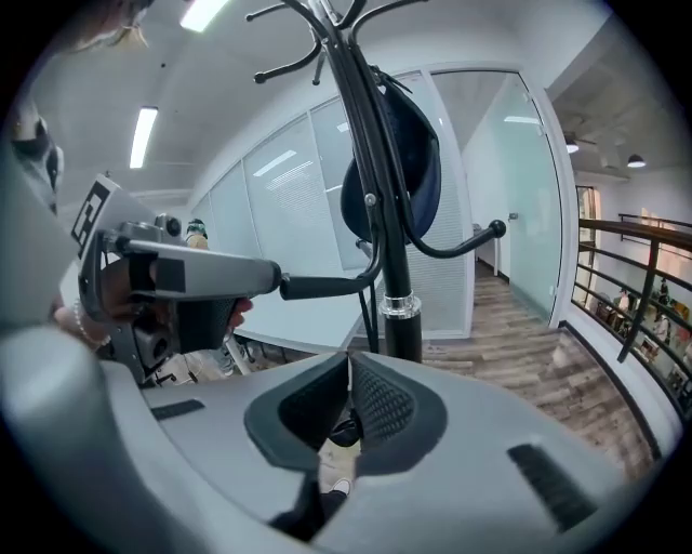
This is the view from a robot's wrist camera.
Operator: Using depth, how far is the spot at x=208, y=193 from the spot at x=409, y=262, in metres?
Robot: It's about 3.17 metres.
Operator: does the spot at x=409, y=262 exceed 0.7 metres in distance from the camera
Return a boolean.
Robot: true
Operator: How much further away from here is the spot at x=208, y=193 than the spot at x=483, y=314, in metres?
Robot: Roughly 0.56 metres farther from the camera.
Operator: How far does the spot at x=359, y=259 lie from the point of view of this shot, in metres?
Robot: It's 1.49 metres away.
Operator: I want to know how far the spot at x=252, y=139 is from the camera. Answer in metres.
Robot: 1.44 metres.
